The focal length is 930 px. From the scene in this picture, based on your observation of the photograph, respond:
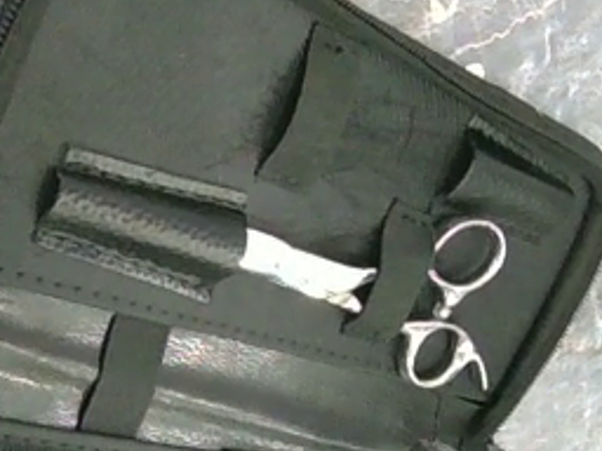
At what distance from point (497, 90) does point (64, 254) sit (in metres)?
0.144

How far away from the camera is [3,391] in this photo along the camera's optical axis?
21.2 centimetres

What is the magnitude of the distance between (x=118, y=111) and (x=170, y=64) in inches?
0.66

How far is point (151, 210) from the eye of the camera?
222 millimetres

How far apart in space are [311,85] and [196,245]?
5.0 cm

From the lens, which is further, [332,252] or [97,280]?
[332,252]

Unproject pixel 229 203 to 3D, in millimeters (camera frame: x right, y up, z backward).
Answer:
(-19, 5, -240)

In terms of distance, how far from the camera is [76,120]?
0.210 metres

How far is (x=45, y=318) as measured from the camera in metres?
0.217

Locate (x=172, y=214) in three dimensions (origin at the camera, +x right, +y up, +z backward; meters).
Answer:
(-0.031, 0.003, -0.226)

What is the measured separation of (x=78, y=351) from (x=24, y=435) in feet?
0.082

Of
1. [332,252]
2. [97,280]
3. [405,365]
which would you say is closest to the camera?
[97,280]

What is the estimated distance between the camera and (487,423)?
12.78 inches

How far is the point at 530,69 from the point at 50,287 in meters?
0.177

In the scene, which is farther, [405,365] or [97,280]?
[405,365]

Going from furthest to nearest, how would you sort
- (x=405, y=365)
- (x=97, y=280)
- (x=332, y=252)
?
(x=405, y=365), (x=332, y=252), (x=97, y=280)

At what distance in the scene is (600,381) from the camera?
1.255 feet

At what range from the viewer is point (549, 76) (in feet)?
1.060

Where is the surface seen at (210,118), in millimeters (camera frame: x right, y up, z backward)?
(-23, 26, -231)

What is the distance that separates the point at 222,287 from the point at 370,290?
0.156ft

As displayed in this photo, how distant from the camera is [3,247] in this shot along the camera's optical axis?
205mm

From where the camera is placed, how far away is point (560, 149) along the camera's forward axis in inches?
12.19
